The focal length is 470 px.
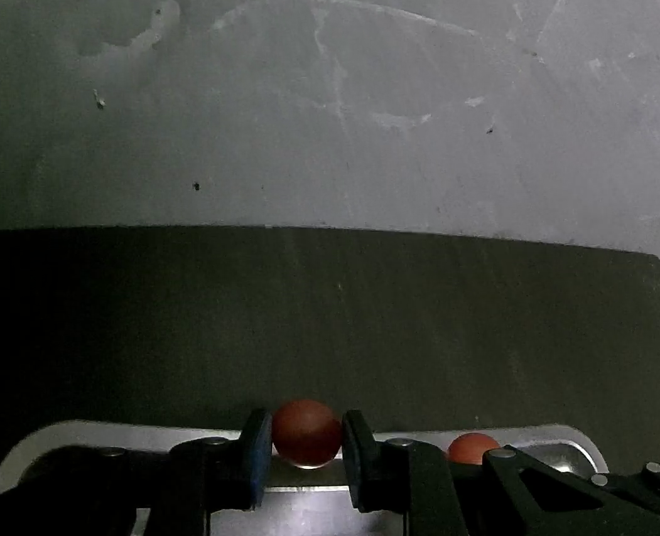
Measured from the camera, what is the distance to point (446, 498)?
0.252 ft

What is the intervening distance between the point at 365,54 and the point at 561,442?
21.9cm

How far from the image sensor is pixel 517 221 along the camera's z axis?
336 millimetres

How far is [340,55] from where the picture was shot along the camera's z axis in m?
0.200

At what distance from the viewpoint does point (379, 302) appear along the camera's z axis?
26.1 cm

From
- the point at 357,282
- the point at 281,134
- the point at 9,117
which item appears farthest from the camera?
the point at 357,282

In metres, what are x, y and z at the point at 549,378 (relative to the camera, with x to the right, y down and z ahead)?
(0.138, 0.066, 0.267)

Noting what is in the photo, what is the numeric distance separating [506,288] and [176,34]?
250 mm

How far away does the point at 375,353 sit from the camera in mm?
239

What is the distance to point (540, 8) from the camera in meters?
0.197

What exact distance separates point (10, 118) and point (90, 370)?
0.401ft

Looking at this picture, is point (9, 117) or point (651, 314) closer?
point (9, 117)

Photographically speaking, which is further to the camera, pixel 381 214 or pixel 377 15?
pixel 381 214

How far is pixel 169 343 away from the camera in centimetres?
20.8

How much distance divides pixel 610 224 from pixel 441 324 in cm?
23.2

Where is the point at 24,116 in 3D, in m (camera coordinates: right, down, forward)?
(-0.136, -0.072, 0.173)

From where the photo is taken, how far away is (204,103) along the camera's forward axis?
0.662 ft

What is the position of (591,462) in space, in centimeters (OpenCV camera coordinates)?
(14.9, 10.5, 22.0)

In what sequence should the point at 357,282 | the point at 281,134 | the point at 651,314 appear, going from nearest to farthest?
the point at 281,134, the point at 357,282, the point at 651,314

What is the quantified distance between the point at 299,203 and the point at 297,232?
18 mm

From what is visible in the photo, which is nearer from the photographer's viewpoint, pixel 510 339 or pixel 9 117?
pixel 9 117

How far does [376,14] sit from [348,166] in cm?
9.0

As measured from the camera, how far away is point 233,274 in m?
0.243
